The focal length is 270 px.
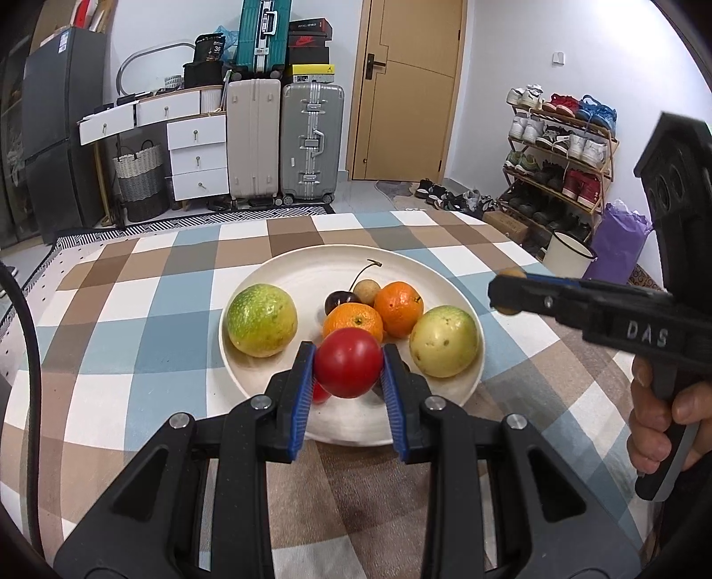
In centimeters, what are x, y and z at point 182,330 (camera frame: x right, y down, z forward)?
(-14.0, 4.4, 19.8)

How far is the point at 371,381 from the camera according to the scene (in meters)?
0.10

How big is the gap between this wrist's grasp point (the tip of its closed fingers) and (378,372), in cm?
2.6

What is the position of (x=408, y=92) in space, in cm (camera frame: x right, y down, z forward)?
(48.8, -149.2, 178.9)

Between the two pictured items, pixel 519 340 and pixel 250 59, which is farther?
pixel 250 59

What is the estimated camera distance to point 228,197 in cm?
150.6

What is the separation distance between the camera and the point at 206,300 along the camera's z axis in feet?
0.76

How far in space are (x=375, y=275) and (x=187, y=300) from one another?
0.611 feet

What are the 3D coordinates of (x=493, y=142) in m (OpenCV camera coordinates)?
(1.116, -1.040, 1.696)

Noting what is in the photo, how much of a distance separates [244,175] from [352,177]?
0.99 metres

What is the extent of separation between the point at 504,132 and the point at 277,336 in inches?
84.27

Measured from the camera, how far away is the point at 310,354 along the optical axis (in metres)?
0.11

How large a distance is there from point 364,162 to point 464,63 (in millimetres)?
1337

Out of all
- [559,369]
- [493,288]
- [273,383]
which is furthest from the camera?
[559,369]

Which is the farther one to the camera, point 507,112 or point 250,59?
point 507,112

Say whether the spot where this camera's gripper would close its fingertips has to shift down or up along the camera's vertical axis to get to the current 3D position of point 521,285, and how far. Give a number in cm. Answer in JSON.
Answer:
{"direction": "up", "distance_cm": 3.1}

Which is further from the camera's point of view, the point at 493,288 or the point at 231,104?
the point at 231,104

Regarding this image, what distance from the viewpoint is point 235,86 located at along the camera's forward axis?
1.09 m

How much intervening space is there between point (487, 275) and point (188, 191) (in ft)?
5.34

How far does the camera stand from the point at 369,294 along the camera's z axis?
0.22m

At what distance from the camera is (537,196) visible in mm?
1314

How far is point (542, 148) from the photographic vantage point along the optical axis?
1070 millimetres

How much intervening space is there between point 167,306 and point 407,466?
0.24m

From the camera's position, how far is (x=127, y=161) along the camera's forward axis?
3.504 feet

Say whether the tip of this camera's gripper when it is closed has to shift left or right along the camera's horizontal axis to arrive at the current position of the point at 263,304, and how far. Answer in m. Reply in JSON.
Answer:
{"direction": "left", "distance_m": 0.052}

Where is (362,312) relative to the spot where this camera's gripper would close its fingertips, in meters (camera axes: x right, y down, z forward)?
(0.010, -0.012, 0.051)

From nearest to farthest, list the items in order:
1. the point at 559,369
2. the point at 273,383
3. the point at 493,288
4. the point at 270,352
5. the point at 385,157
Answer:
the point at 273,383
the point at 493,288
the point at 270,352
the point at 559,369
the point at 385,157
